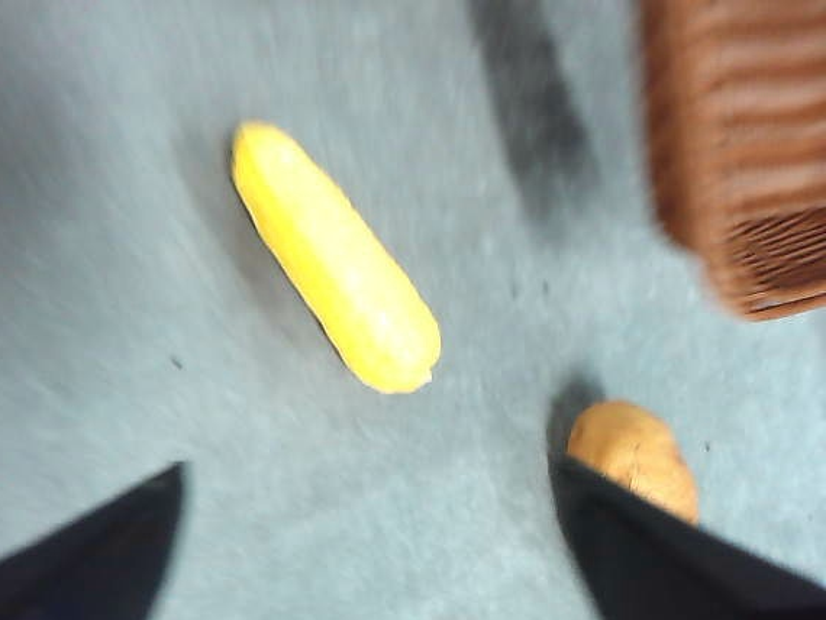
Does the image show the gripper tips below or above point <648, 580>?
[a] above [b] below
[a] above
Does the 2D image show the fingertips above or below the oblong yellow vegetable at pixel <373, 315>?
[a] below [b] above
[a] below
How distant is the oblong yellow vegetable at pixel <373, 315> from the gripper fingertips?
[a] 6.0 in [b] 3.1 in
[a] 6.0 in
